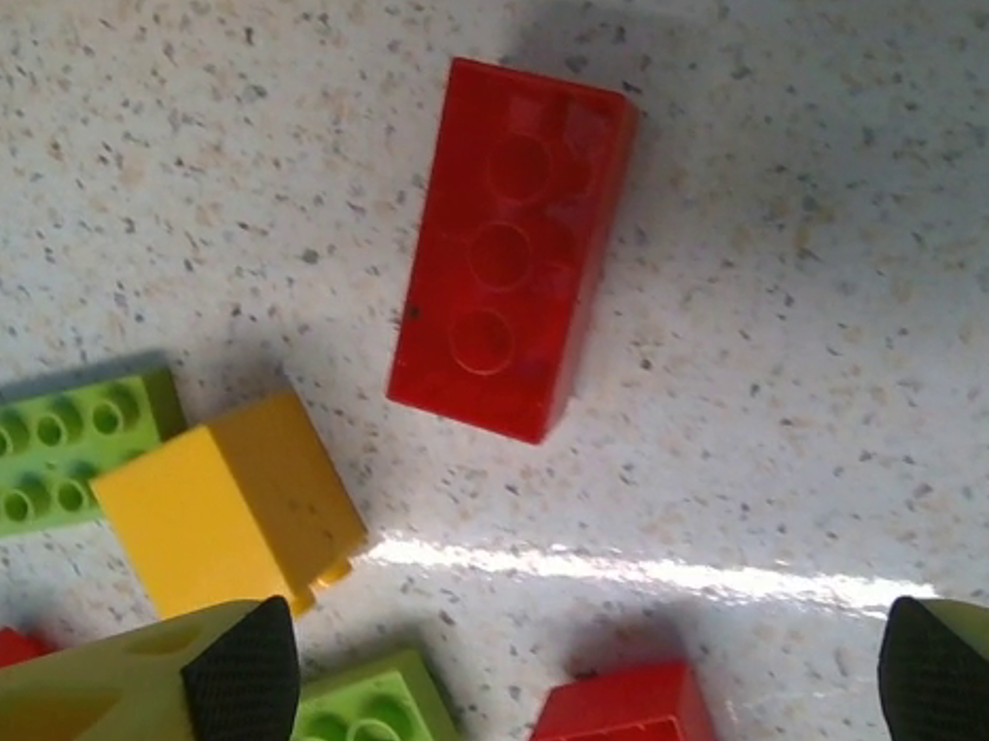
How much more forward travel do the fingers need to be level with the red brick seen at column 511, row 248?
roughly 2.8 inches
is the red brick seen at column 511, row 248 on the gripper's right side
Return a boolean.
false
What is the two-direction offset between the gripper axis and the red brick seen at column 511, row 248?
left: 0.5 inches and up: 0.8 inches
